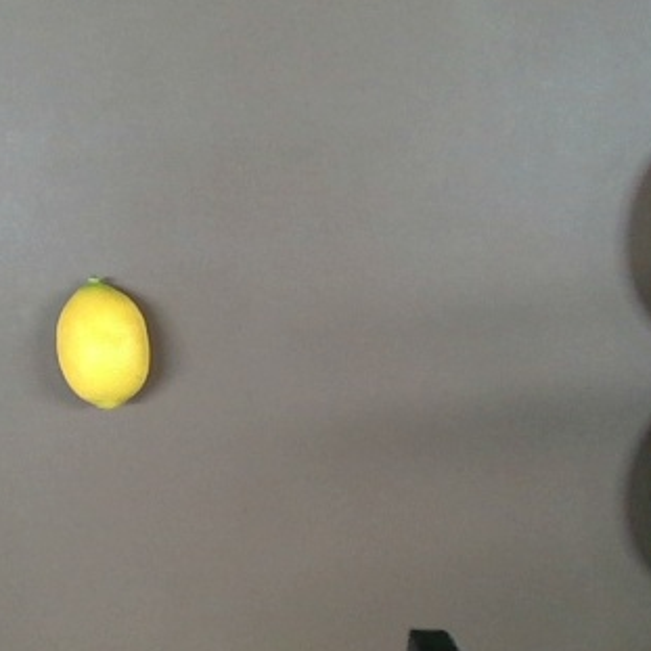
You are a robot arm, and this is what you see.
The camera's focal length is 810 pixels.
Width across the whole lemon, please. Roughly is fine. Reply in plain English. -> Width-wise, the whole lemon comes in at 60 millimeters.
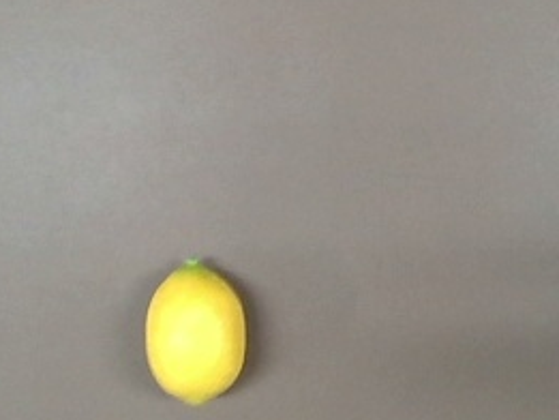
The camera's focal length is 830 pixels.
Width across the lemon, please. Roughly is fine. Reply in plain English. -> Width-wise, the lemon comes in at 60 millimeters.
